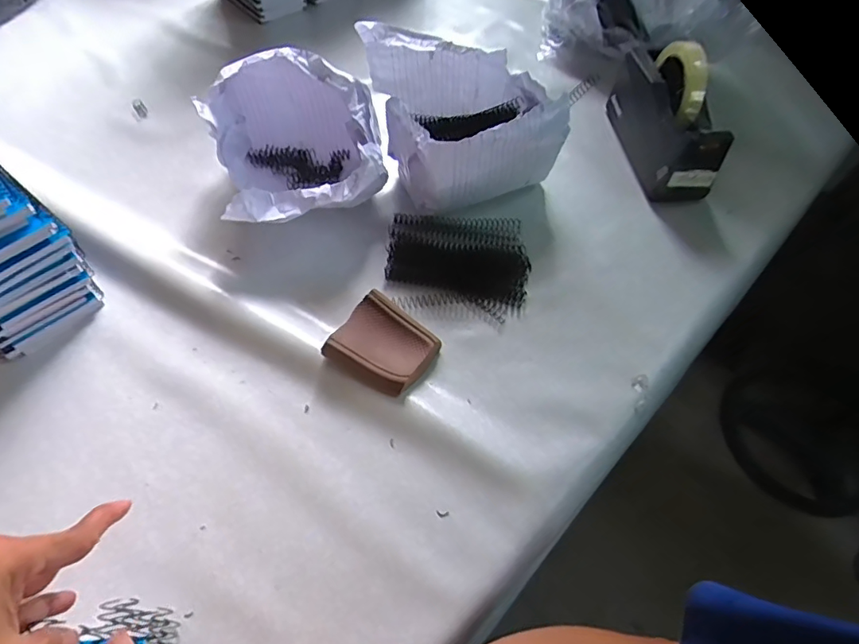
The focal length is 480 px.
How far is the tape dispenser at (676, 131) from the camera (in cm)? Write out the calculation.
Edges: (641, 47), (693, 201)
Physical size ≈ 20.3 cm
Size in pixels = √((693 - 641)² + (201 - 47)²) = 163 px
Distance from the camera = focal length × physical size / size in pixels = 480 × 20.3 / 163 = 59.8 cm
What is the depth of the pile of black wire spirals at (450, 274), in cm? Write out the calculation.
Edges: (384, 269), (531, 268)
Physical size ≈ 16.4 cm
Size in pixels = √((531 - 384)² + (269 - 268)²) = 147 px
Distance from the camera = focal length × physical size / size in pixels = 480 × 16.4 / 147 = 53.6 cm
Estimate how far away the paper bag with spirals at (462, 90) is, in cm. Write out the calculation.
Edges: (385, 117), (570, 117)
Physical size ≈ 22.0 cm
Size in pixels = 570 - 385 = 185 px
Distance from the camera = focal length × physical size / size in pixels = 480 × 22.0 / 185 = 57.1 cm
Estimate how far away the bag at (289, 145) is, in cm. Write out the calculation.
Edges: (216, 153), (375, 113)
Physical size ≈ 18.5 cm
Size in pixels = √((375 - 216)² + (153 - 113)²) = 164 px
Distance from the camera = focal length × physical size / size in pixels = 480 × 18.5 / 164 = 54.1 cm
